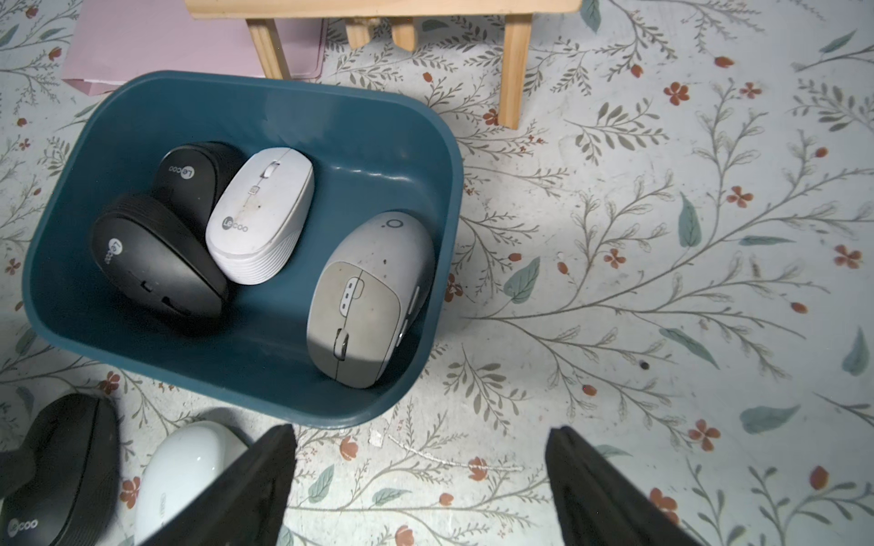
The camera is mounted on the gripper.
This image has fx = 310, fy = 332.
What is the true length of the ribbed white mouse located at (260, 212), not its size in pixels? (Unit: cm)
About 9.6 cm

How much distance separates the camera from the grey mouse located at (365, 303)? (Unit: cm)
About 17.1 cm

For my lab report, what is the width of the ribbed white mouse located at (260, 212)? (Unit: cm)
About 6.2 cm

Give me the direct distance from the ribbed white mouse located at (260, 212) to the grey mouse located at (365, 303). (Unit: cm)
About 9.9 cm

